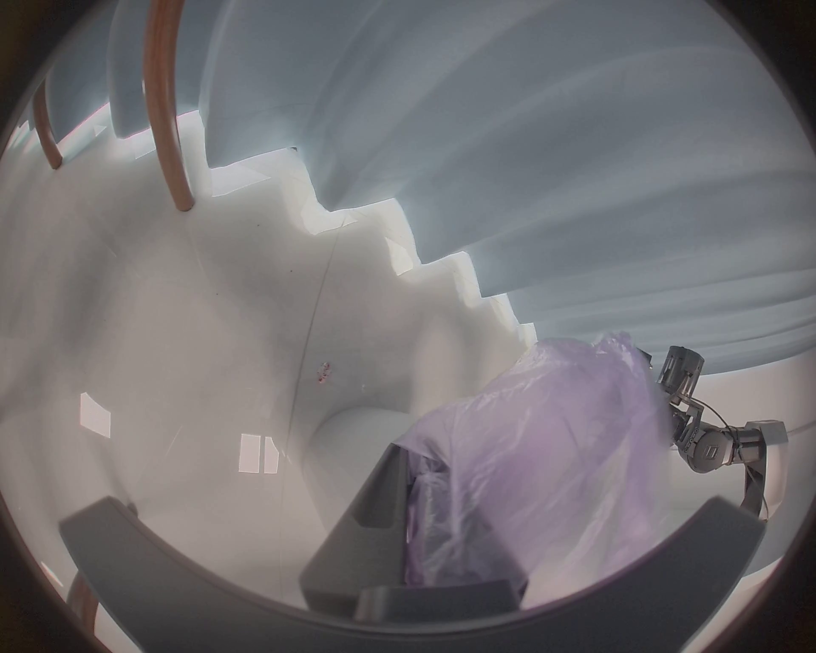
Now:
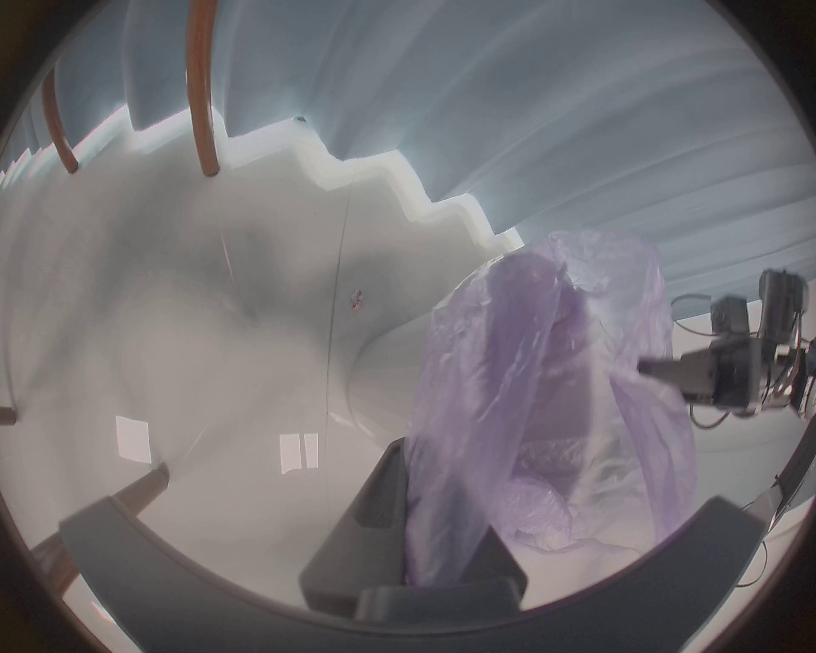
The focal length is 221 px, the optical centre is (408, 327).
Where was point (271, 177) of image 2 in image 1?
[251, 218]
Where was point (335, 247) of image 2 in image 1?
[309, 310]
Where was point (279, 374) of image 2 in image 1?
[239, 440]
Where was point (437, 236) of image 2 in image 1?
[421, 298]
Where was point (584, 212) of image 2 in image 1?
[577, 289]
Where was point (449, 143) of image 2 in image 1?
[451, 207]
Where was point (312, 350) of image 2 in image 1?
[273, 419]
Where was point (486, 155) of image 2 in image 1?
[487, 232]
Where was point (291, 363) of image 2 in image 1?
[251, 430]
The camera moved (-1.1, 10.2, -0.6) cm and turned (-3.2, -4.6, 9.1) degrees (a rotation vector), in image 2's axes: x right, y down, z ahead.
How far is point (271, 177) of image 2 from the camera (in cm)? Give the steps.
In image 1: (251, 218)
Lens distortion: too large to triangulate
Estimated depth ≈ 27.4 cm
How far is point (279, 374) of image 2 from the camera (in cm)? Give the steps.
In image 1: (239, 440)
Lens distortion: too large to triangulate
Estimated depth ≈ 24.9 cm
